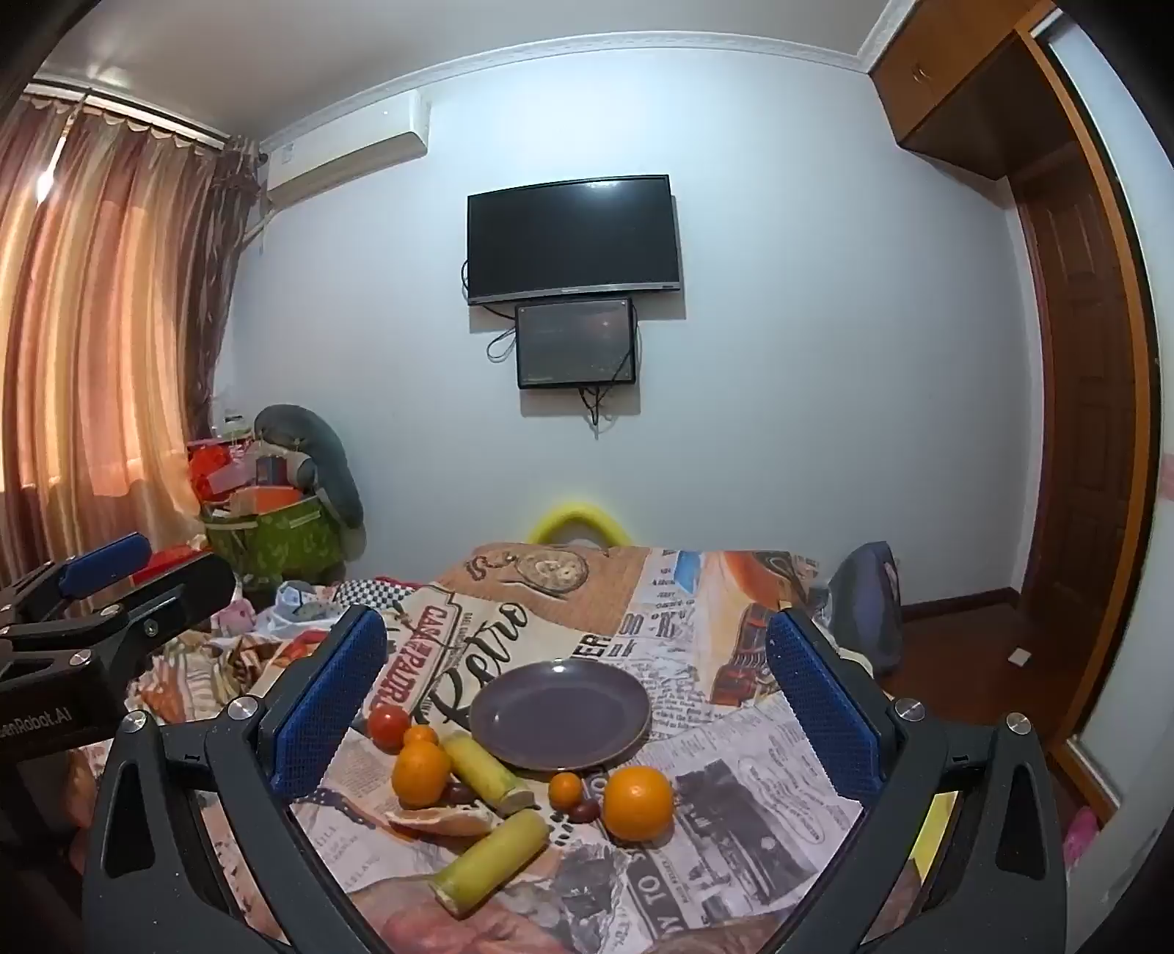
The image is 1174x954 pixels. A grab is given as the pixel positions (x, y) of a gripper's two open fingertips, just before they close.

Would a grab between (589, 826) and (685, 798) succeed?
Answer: Yes

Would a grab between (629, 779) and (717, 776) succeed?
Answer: No

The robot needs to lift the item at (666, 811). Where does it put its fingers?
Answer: [[590, 805], [685, 809]]

